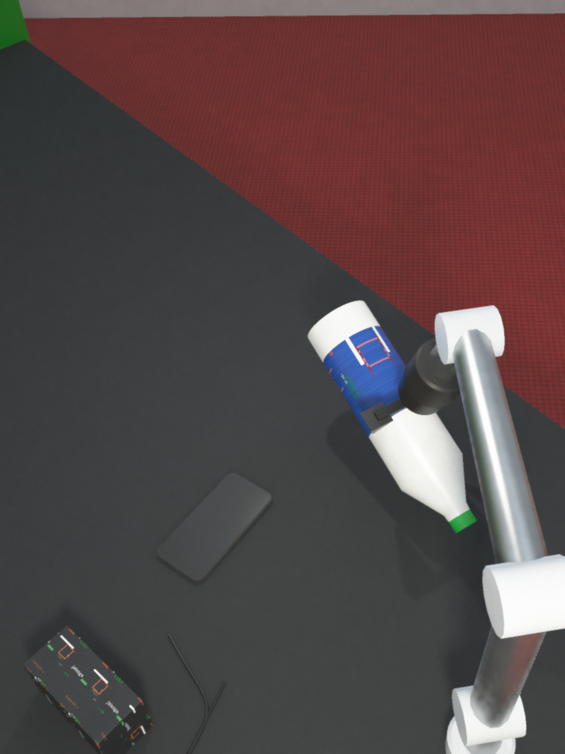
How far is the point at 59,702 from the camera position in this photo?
3.122 feet

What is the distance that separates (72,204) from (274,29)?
2.254 m

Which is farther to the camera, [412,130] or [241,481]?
[412,130]

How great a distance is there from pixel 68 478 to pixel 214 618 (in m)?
0.303

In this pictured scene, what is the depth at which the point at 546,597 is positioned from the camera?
65.3cm

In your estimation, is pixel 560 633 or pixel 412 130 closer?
pixel 560 633

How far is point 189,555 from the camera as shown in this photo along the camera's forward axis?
1.132 meters

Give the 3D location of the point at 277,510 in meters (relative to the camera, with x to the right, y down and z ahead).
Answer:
(-0.006, 0.175, 1.179)

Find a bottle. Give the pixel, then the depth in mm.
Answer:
(409, 433), 1089 mm

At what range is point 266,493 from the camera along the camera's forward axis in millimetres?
1188

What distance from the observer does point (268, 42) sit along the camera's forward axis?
3.537 m

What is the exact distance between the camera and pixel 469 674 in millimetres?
1014

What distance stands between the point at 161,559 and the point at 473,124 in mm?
2351

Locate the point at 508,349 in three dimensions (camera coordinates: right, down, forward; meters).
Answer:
(0.592, -0.072, 2.354)

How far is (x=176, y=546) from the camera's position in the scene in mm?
1142

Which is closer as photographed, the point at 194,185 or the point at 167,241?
the point at 167,241

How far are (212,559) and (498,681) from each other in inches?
17.73

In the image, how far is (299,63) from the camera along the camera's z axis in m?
3.411
